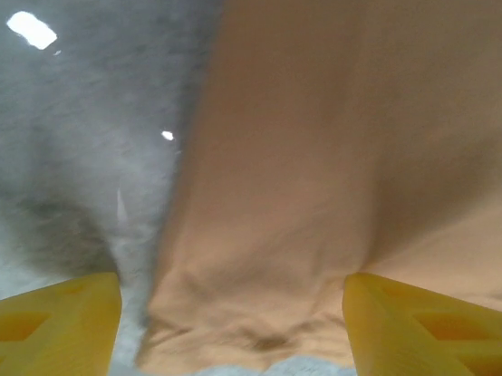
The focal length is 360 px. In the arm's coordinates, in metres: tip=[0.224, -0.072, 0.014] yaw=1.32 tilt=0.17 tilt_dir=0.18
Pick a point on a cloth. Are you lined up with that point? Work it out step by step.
Cloth: pixel (350, 149)
Going straight down, the gripper lands at: (230, 284)
Offset right in the picture ≈ 0.024 m
Offset up in the picture ≈ 0.041 m
Picture right, in the arm's axes = (cos(yaw), sin(yaw)) = (cos(1.32), sin(1.32)) = (0.248, 0.969)
Picture up, in the arm's axes = (-sin(yaw), cos(yaw)) = (-0.969, 0.248)
Move = offset right * picture right + offset up * picture up = 0.024 * (0.248, 0.969) + 0.041 * (-0.969, 0.248) = (-0.034, 0.033) m
Goal = tip + move = (0.224, -0.072) + (-0.034, 0.033) = (0.190, -0.039) m
Distance to move = sqrt((-0.034)^2 + 0.033^2) = 0.047 m
Lined up (within 0.02 m)? 0.047 >= 0.02, so no
